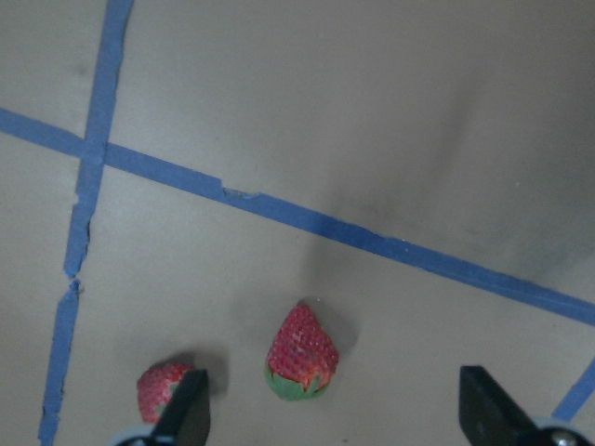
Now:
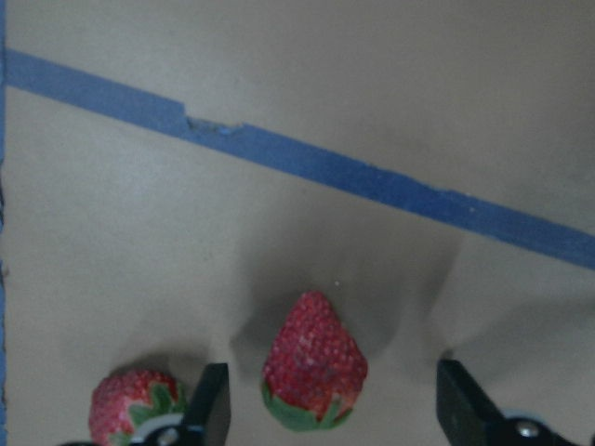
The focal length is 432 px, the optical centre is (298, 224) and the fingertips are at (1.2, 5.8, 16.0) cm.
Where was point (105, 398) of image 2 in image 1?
[151, 381]
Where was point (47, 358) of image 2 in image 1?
[102, 355]
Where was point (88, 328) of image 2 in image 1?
[137, 332]
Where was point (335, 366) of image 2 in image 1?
[316, 353]
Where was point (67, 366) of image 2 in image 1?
[117, 362]
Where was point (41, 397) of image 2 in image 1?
[93, 387]
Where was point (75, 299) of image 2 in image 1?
[130, 311]
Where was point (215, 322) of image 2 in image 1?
[231, 327]
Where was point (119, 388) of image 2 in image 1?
[161, 374]
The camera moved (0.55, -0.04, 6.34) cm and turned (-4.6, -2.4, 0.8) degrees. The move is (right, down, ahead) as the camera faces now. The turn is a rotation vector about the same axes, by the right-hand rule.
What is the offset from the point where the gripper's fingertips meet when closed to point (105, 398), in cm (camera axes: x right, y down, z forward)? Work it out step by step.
Match in image 1: (151, 381)
Lens distortion: small
With the camera's turn undone = (151, 381) rotated by (4.6, 2.4, -0.8) degrees = (176, 343)
Disparity in x = 176 - 105 = 71 px
Pixels from centre = 176 - 298 = -122 px
Depth = (focal length × move right - pixels from centre × move ahead) / disparity = (432 × 0.55 - (-122) × 6.34) / 71 = (237.6 - (-773.48)) / 71 = 1011.08 / 71 = 14.2 cm
Right of the camera = (x - centre x) × depth / focal length = (105 - 298) × 14.2 / 432 = -6.3 cm
Down from the camera = (y - centre y) × depth / focal length = (398 - 224) × 14.2 / 432 = 5.7 cm
Offset = (right, down, depth) - fingertips = (-6.3, 5.7, 14.2) - (1.2, 5.8, 16.0) = (-7.5, -0.1, -1.8) cm
Would closing now pinch that exact spot? no
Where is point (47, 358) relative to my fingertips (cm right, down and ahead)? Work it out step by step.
Match in image 1: (102, 355)
Lens distortion: small
With the camera's turn undone = (102, 355) rotated by (4.6, 2.4, -0.8) degrees = (129, 318)
Disparity in x = 129 - 47 = 82 px
Pixels from centre = 129 - 298 = -169 px
Depth = (focal length × move right - pixels from centre × move ahead) / disparity = (432 × 0.55 - (-169) × 6.34) / 82 = (237.6 - (-1071.46)) / 82 = 1309.06 / 82 = 16.0 cm
Right of the camera = (x - centre x) × depth / focal length = (47 - 298) × 16.0 / 432 = -9.3 cm
Down from the camera = (y - centre y) × depth / focal length = (358 - 224) × 16.0 / 432 = 5.0 cm
Offset = (right, down, depth) - fingertips = (-9.3, 5.0, 16.0) - (1.2, 5.8, 16.0) = (-10.5, -0.8, 0.0) cm
Would closing now pinch that exact spot? no
